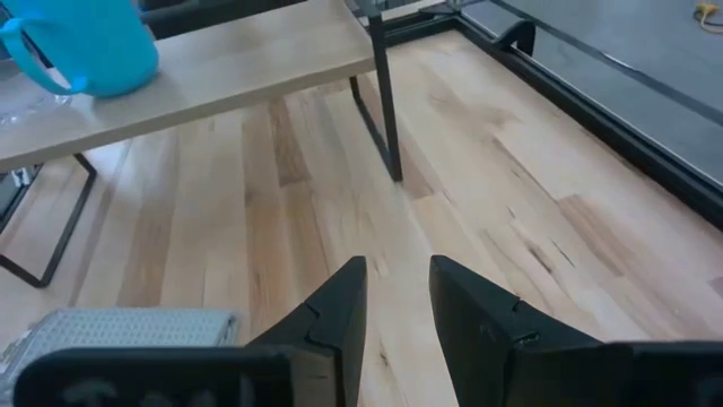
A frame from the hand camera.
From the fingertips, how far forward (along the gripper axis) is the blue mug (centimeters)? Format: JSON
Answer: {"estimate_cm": 22.3}
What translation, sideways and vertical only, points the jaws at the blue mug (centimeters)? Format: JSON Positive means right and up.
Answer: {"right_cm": -23.1, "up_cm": 8.1}
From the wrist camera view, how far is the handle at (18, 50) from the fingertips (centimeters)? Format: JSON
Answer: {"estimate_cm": 32.4}
